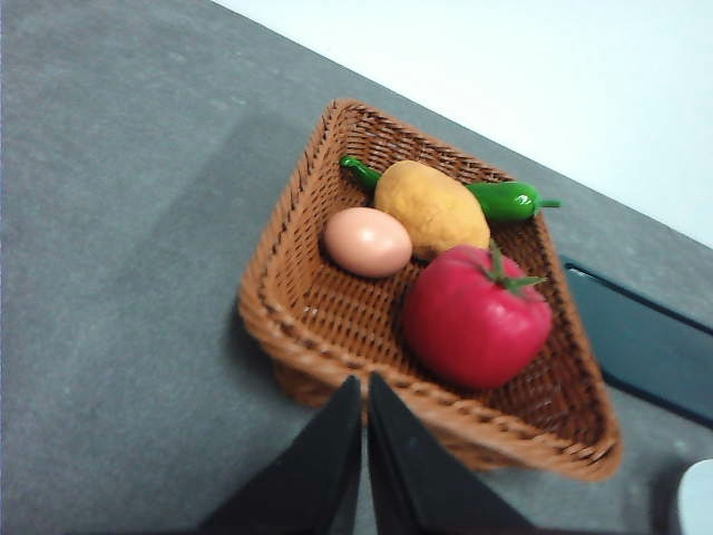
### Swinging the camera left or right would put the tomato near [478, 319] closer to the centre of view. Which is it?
Right

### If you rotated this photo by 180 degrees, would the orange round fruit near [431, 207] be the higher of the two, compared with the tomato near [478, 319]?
No

